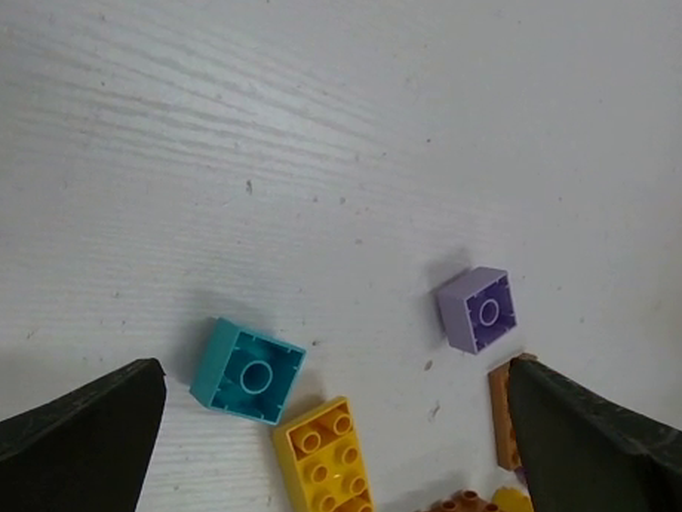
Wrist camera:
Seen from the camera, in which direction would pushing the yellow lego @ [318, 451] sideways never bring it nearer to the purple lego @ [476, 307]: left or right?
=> Left.
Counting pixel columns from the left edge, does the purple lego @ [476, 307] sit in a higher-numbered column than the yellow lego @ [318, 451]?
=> Yes.
